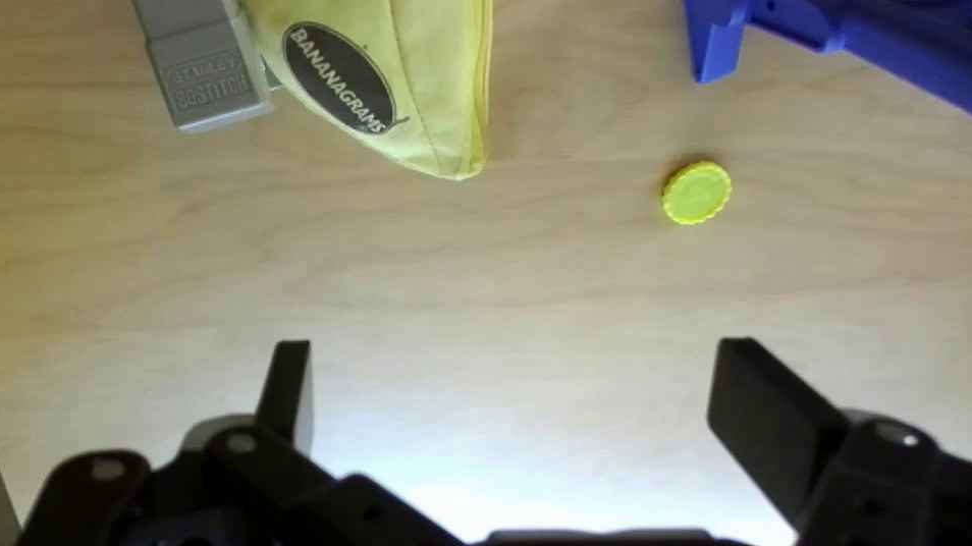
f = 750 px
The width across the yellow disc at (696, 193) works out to 3 centimetres.
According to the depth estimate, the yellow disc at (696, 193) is 36 centimetres from the camera.
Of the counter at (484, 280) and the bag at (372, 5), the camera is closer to the bag.
